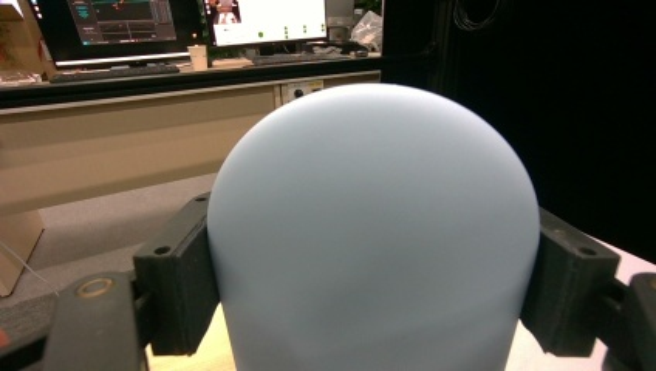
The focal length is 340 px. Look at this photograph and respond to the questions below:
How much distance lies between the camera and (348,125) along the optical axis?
6.9 cm

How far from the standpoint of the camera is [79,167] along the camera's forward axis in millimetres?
1293

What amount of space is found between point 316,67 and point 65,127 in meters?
0.95

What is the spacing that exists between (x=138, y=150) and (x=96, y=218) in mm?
805

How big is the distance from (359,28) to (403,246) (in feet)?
6.75

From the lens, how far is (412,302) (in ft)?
0.22

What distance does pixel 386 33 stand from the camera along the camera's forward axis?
3.900ft

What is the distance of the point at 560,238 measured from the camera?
74 millimetres

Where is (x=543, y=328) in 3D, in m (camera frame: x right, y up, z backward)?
(0.049, -0.033, -0.075)

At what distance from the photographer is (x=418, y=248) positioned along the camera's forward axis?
6.7 cm

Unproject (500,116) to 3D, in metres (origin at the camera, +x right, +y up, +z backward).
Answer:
(0.572, 0.225, -1.097)

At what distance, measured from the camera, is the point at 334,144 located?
0.07 m

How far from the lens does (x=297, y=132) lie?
0.228 feet

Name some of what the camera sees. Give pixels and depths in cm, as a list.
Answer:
- pale blue dome (372, 232): 6.7 cm

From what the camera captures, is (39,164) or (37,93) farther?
(39,164)

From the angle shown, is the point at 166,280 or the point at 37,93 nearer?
the point at 166,280

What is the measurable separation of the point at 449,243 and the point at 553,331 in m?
0.03

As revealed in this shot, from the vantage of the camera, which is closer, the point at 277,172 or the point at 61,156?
the point at 277,172
